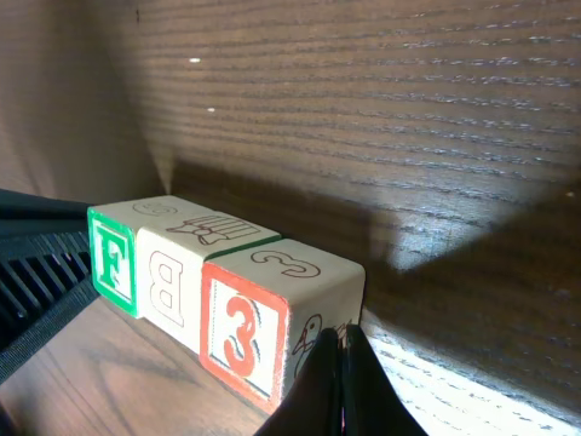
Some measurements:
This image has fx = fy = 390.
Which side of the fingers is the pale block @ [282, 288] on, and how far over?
About 1.1 cm to the left, I think.
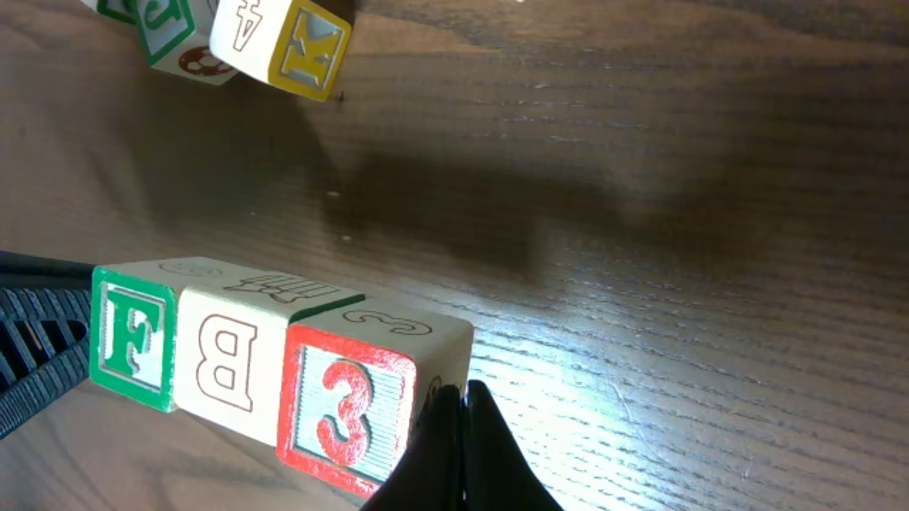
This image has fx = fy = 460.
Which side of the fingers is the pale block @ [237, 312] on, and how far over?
About 4.5 cm to the left, I think.
